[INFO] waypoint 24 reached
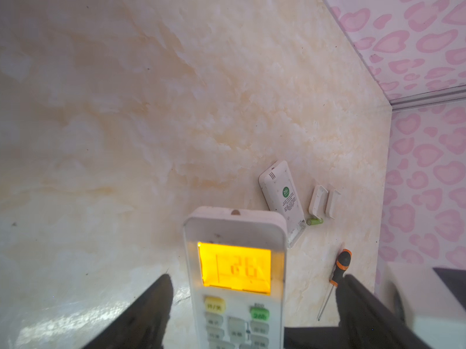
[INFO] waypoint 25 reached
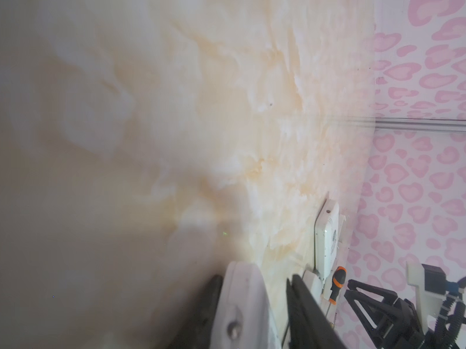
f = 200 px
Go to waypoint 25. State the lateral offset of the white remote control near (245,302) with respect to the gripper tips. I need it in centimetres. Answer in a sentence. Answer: I'd say 0.3 cm to the left.
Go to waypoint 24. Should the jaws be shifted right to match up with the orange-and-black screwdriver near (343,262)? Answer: Yes
